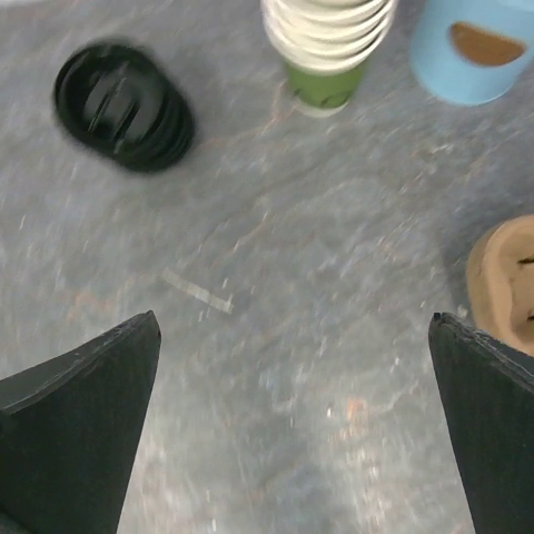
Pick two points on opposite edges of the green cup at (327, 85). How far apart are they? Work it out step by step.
Physical size ≈ 5.7 cm
Edges: (289, 84), (358, 86)
Apparent size = √((358 − 289)² + (86 − 84)²) = 69 px
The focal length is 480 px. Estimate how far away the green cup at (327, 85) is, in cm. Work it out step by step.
Depth = focal length × physical size ÷ apparent size = 480 × 5.7 ÷ 69 = 39.7 cm
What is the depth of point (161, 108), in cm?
36.5
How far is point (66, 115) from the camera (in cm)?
36.6
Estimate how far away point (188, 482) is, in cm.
40.4
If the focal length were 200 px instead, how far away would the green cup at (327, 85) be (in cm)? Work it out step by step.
Depth = focal length × physical size ÷ apparent size = 200 × 5.7 ÷ 69 = 16.5 cm
